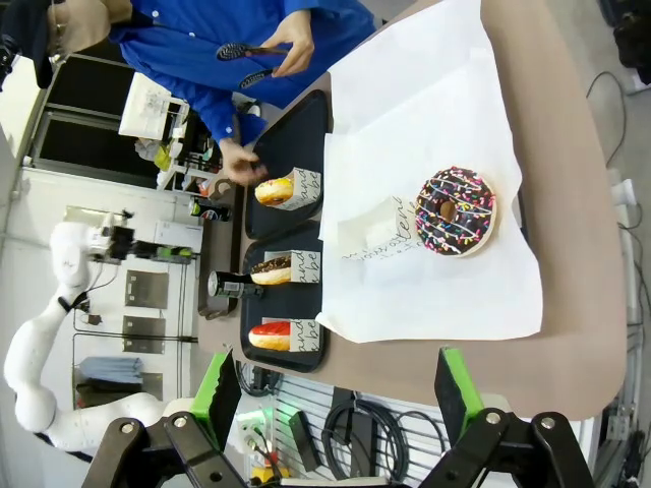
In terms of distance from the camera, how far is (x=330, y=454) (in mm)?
749

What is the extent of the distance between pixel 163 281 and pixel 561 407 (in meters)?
3.229

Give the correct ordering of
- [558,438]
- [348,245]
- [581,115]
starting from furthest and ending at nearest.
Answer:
[348,245] > [581,115] > [558,438]

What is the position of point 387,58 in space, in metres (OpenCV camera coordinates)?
(0.097, -0.287, 0.483)

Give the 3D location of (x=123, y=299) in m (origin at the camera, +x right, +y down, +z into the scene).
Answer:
(-1.691, 0.377, 2.880)

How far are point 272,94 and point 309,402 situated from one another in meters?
0.743

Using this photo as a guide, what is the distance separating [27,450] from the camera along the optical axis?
2162 millimetres

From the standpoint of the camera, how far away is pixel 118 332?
9.221ft

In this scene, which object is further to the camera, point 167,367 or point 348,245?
point 167,367

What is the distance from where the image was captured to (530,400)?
29.7 cm

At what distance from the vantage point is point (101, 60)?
2945 millimetres

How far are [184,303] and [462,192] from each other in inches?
122.97

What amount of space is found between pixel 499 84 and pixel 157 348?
322.4 centimetres

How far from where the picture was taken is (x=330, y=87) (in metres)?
0.635

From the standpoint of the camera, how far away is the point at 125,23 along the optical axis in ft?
1.981

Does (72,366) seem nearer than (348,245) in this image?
No

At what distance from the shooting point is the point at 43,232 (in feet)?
8.490

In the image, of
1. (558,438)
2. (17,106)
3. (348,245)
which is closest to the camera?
(558,438)

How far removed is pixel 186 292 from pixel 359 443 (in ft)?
9.149

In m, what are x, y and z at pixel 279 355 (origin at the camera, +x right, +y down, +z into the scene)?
(-0.077, 0.187, 0.678)

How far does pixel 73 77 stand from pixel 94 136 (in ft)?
2.467

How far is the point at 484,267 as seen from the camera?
34.6 cm

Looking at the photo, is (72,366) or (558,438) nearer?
(558,438)
